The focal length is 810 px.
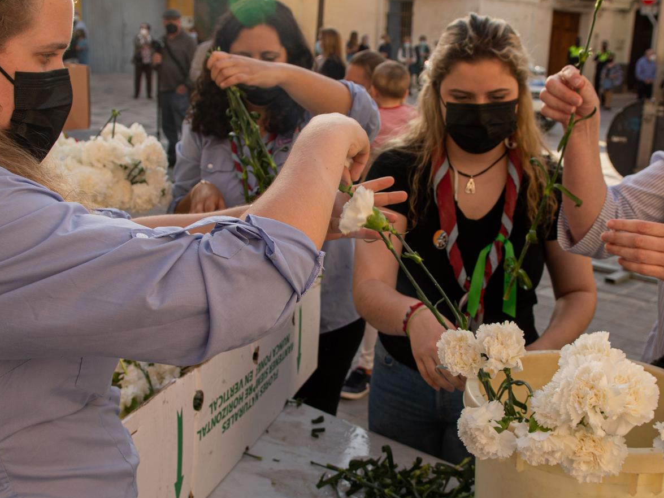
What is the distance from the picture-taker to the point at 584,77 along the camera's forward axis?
167cm

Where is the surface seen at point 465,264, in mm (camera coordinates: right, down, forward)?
(358, 42, 2128)

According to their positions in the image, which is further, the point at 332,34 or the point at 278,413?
the point at 332,34

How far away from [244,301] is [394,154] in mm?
1319

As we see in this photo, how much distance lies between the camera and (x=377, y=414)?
2266mm

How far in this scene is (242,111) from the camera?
2246mm

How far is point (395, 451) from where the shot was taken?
2.00m

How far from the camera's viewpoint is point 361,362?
191 inches

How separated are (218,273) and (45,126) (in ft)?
1.38

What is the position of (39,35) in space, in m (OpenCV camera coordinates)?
(-0.39, -0.29, 1.13)

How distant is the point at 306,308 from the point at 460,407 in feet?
1.83

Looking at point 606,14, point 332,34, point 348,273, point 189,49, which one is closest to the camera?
point 348,273

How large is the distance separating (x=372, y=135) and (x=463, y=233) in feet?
2.74

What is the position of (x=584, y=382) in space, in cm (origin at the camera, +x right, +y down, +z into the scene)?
(31, 17, 97)

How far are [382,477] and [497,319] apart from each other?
59 cm

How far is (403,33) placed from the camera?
31.1 m

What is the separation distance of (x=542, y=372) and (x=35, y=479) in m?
0.85

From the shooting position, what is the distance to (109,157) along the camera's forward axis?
2.48 meters

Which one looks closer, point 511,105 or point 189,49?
point 511,105

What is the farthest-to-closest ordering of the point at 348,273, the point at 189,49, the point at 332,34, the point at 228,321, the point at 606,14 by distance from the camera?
the point at 606,14
the point at 189,49
the point at 332,34
the point at 348,273
the point at 228,321

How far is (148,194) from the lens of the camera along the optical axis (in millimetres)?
2539

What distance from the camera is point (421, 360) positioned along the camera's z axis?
67.6 inches

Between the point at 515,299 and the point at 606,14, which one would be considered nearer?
the point at 515,299
